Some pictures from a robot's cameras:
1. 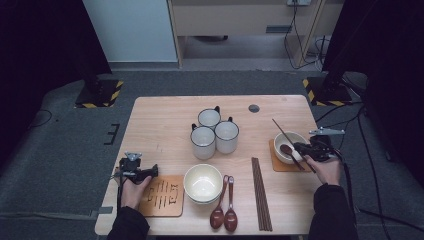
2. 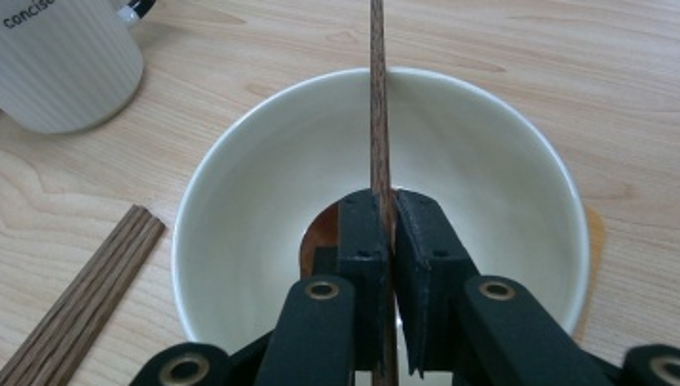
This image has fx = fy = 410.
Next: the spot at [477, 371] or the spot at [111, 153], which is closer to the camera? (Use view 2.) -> the spot at [477, 371]
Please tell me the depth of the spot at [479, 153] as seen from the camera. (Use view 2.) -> 15.0 centimeters
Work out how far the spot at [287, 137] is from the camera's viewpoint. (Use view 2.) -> 16.0 centimeters
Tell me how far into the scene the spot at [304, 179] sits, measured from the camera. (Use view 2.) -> 17.2 centimeters
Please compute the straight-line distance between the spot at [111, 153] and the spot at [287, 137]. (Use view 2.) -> 14.0 centimeters
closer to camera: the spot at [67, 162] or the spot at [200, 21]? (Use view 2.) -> the spot at [67, 162]
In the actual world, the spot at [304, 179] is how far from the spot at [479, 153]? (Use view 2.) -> 7.0 centimeters
